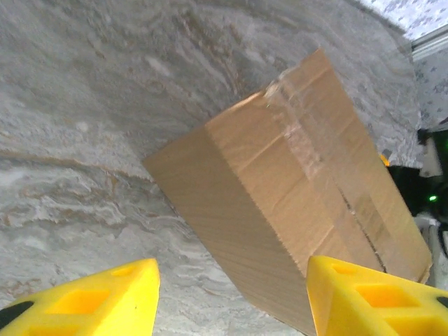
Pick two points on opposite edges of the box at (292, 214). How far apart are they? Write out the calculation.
True size ≈ 20.0 cm
Opposite edges: (218, 262), (380, 159)
Size in the image = √((380 − 218)² + (262 − 159)²) = 192 px
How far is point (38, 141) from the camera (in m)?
0.252
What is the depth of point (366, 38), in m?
0.595
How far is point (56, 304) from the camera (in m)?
0.063
